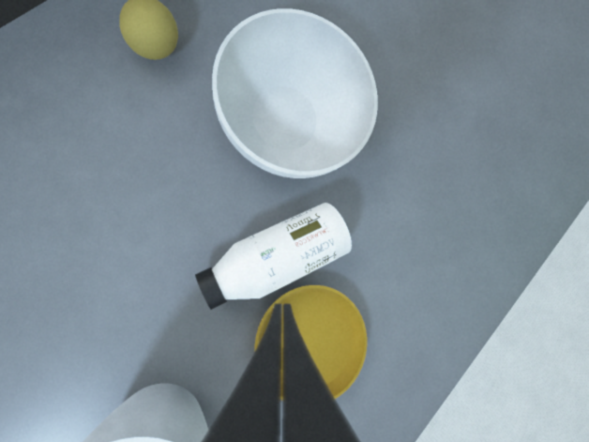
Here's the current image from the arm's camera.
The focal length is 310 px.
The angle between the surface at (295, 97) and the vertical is 90 degrees.
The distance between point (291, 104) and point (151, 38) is 12.4 centimetres.
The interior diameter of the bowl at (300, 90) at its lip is 12.7 centimetres.
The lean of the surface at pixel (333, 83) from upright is 42 degrees.
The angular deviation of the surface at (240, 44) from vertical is 14 degrees.
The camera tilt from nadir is 16 degrees.
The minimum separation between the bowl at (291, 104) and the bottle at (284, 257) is 2.4 centimetres.
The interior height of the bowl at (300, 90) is 5.1 centimetres.
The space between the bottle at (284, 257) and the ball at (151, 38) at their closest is 16.2 centimetres.
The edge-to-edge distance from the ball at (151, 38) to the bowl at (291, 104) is 4.3 centimetres.
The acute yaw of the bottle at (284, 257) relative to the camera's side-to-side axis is 25 degrees.
